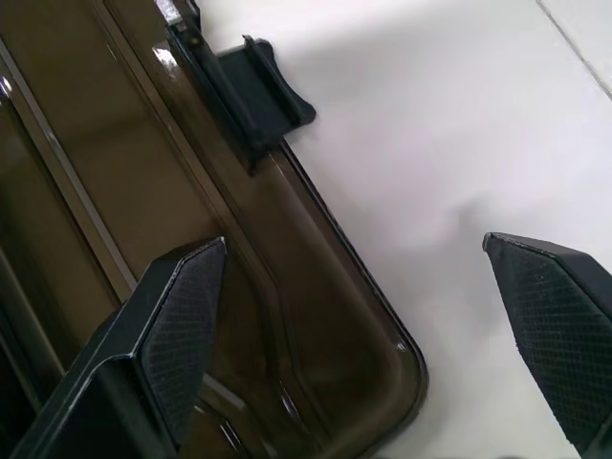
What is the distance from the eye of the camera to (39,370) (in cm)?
9.1

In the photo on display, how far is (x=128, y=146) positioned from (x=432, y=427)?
0.383ft

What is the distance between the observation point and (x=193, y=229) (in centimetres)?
10.9

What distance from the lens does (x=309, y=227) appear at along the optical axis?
0.113 m

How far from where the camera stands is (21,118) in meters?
0.109

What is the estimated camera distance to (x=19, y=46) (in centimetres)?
11.5

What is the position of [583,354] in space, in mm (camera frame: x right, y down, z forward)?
(49, 22, 65)

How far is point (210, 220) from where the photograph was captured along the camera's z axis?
4.34 inches

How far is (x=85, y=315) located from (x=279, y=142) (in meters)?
0.073

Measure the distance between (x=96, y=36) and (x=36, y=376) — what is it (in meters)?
0.102

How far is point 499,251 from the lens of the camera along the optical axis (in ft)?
0.310

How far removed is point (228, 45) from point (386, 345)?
0.349 feet

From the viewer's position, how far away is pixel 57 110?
112mm

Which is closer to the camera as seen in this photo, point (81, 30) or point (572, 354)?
point (572, 354)

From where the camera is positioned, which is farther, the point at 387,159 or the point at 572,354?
the point at 387,159

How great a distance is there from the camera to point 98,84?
116 millimetres

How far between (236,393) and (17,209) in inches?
3.06

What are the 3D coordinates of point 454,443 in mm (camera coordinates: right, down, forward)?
(40, 56, 97)

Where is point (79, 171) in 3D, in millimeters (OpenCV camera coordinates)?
(-64, -17, 108)

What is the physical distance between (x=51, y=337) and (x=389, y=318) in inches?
3.51
